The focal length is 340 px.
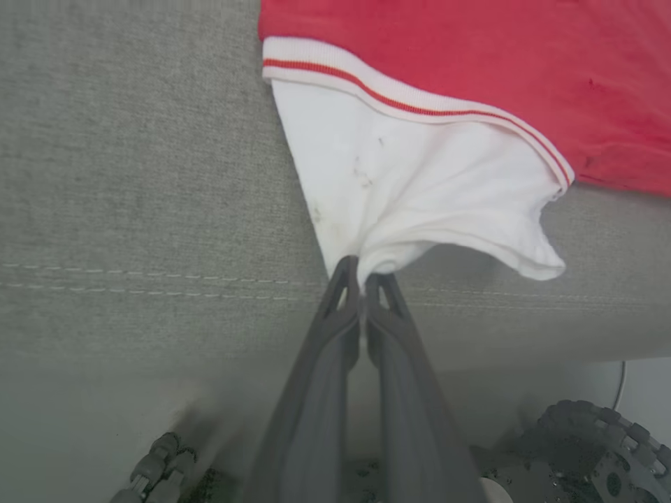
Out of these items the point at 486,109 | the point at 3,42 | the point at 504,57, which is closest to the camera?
the point at 3,42

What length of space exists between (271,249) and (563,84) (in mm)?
199

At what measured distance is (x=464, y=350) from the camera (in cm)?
18.8

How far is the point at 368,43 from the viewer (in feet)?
0.504

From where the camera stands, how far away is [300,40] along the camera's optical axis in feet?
0.460

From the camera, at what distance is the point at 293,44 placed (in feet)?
0.458

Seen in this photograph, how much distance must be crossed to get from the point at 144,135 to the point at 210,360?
0.095 metres

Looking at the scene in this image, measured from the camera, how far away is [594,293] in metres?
0.199

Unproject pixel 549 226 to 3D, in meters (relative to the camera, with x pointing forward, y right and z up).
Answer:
(0.182, 0.122, 0.014)

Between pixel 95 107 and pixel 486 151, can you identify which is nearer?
pixel 95 107

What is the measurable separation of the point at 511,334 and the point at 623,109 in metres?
0.169

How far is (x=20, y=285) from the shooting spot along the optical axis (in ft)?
0.419

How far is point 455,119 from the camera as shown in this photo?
15.6 centimetres

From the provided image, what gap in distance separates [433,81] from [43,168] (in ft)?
0.539

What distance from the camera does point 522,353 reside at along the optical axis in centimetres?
20.4

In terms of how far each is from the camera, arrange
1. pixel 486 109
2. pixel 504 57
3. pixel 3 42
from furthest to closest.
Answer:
pixel 504 57 → pixel 486 109 → pixel 3 42

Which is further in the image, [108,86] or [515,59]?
[515,59]

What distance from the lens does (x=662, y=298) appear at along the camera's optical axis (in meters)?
0.220

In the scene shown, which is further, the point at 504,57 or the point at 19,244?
the point at 504,57

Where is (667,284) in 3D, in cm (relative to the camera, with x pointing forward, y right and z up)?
(21.8, 24.2, -2.5)

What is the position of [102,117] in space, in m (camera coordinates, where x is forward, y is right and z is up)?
(0.131, -0.085, 0.049)

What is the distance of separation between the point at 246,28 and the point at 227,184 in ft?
0.227

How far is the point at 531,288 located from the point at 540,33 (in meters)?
0.158
